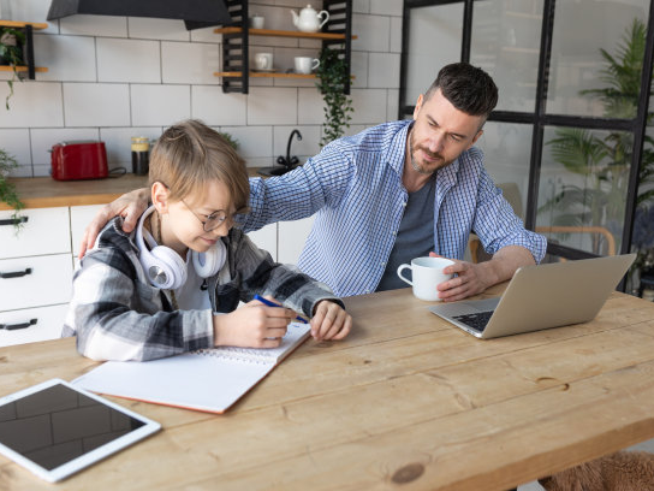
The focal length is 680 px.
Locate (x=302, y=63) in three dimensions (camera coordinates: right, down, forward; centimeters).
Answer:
(-13, -93, 350)

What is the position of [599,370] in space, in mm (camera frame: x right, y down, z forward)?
(473, 216, 1181)

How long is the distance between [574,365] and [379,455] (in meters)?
0.50

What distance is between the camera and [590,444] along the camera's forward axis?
3.12ft

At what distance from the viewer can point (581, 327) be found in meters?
1.40

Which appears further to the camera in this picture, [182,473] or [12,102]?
[12,102]

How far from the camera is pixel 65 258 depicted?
2.75 meters

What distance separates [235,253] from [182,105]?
2.13 m

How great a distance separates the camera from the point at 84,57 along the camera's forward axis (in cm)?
314

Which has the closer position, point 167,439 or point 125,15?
point 167,439

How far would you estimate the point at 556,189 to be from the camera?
3066mm

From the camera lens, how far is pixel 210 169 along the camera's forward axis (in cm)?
124

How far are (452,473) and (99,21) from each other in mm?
2880

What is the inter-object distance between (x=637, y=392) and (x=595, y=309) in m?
0.34

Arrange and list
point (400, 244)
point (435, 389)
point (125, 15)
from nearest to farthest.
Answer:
point (435, 389)
point (400, 244)
point (125, 15)

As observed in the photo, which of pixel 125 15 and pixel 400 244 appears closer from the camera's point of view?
pixel 400 244

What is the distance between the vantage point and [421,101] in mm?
1927

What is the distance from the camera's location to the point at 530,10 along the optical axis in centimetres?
308

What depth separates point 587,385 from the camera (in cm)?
111

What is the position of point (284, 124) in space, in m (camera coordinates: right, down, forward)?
(-0.23, -0.66, 3.72)

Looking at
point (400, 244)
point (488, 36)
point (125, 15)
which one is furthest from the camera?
point (488, 36)

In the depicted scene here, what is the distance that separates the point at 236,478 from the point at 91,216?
2187 millimetres

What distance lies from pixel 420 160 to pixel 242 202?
0.75m
